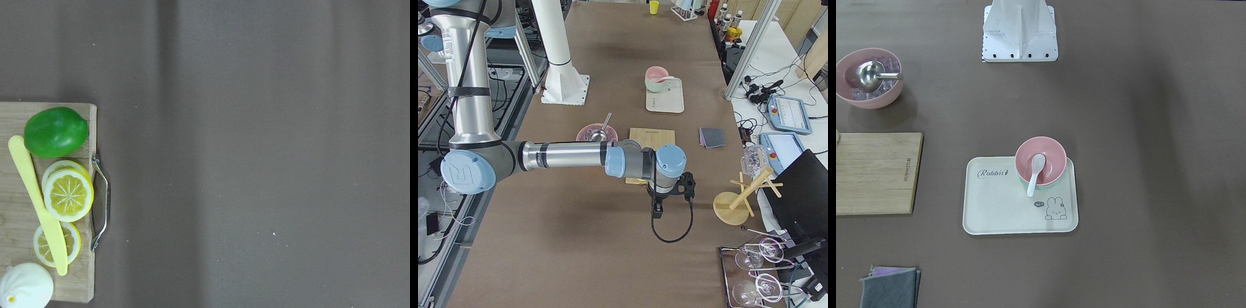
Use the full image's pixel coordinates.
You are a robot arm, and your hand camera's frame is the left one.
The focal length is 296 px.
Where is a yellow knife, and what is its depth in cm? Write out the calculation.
Position in the image: (35, 199)
Edge pixels: (14, 136), (67, 270)
Size in pixels = √((67 − 14)² + (270 − 136)²) = 144 px
Actual size ≈ 16.9 cm
Distance = focal length × actual size ÷ size in pixels = 296 × 16.9 ÷ 144 = 34.7 cm
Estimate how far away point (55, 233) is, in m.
0.344
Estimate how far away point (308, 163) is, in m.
0.341
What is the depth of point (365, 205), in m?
0.336
